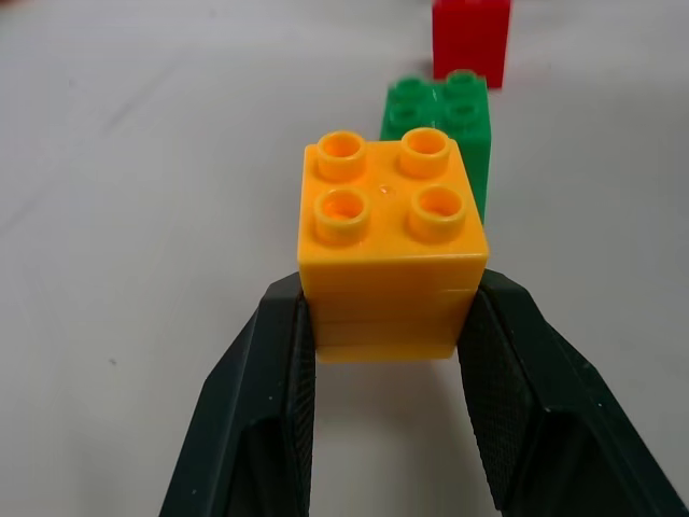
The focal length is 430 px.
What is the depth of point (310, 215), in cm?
8.0
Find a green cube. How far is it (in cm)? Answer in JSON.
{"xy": [453, 105], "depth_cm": 13.9}
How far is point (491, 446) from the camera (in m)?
0.073
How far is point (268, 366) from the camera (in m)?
0.063
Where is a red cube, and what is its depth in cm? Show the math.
Location: (469, 27)
Edge pixels: (433, 44), (506, 44)
Apparent size = 506 - 433 = 73 px
Physical size: about 3.1 cm
Depth = focal length * physical size / apparent size = 430 * 3.1 / 73 = 18.3 cm
